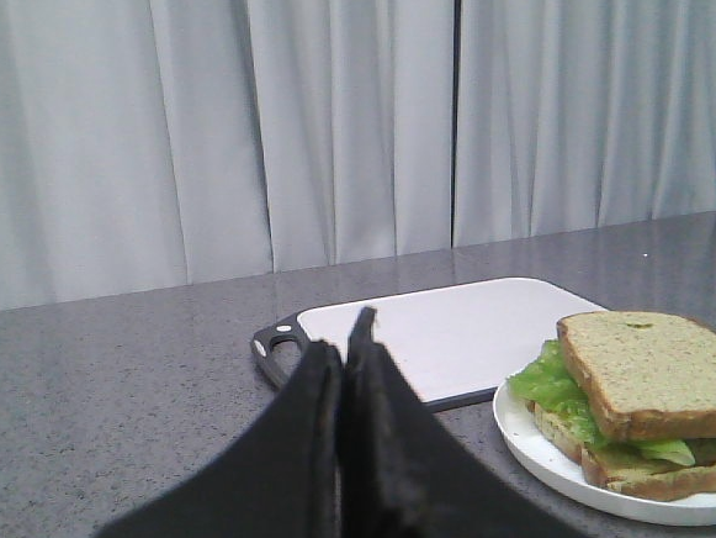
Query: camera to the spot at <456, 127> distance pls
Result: 88.8 cm
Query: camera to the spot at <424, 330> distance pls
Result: 60.2 cm
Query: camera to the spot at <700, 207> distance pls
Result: 107.1 cm
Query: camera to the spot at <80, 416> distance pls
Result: 48.5 cm
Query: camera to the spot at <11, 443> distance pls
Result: 45.2 cm
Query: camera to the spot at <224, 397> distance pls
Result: 50.2 cm
